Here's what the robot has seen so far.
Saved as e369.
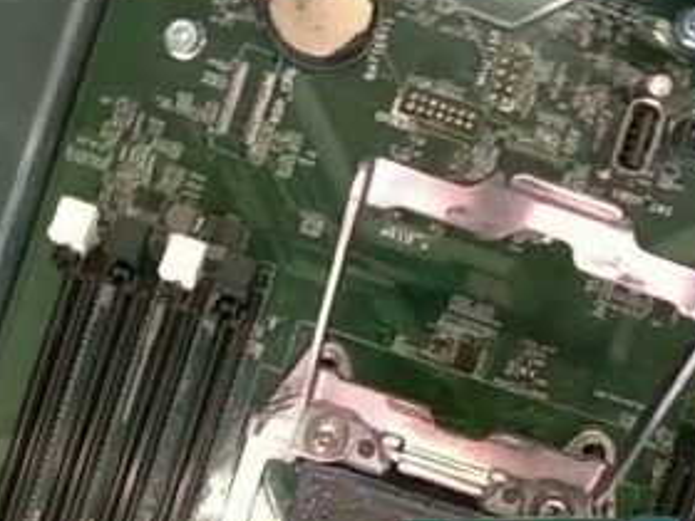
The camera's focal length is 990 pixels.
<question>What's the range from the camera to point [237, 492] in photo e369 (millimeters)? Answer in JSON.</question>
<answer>{"result_mm": 198}</answer>
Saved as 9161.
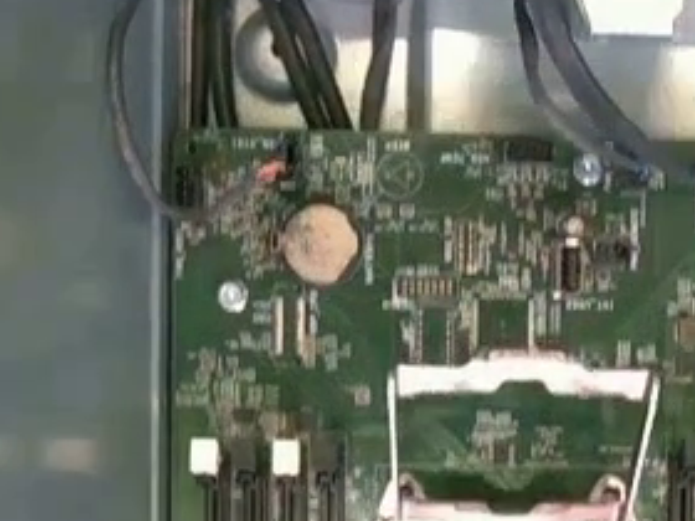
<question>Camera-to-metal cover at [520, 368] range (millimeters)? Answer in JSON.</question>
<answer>{"result_mm": 261}</answer>
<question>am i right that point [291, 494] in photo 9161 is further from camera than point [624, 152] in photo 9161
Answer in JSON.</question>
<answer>{"result": true}</answer>
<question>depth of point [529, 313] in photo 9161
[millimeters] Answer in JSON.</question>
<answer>{"result_mm": 261}</answer>
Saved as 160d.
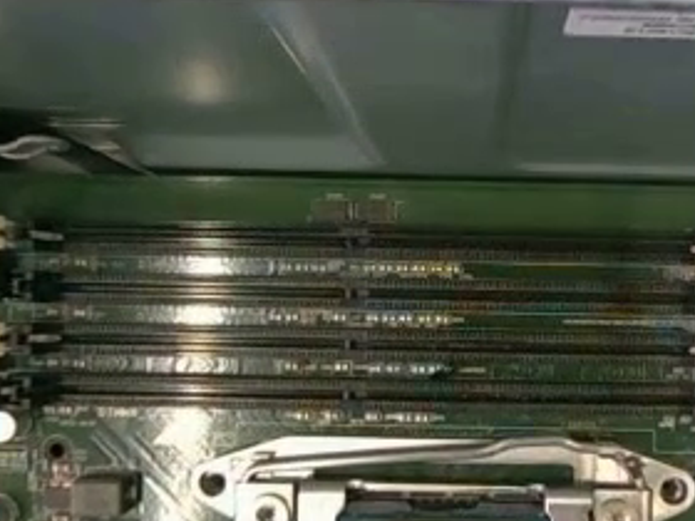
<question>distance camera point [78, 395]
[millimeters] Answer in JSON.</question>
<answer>{"result_mm": 206}</answer>
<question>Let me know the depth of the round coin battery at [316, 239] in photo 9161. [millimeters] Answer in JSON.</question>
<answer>{"result_mm": 261}</answer>
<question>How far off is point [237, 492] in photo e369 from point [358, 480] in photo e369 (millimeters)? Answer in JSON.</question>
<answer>{"result_mm": 24}</answer>
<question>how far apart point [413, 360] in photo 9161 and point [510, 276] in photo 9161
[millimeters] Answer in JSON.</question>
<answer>{"result_mm": 34}</answer>
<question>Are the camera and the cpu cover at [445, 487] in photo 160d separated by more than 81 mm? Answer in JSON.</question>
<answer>{"result": true}</answer>
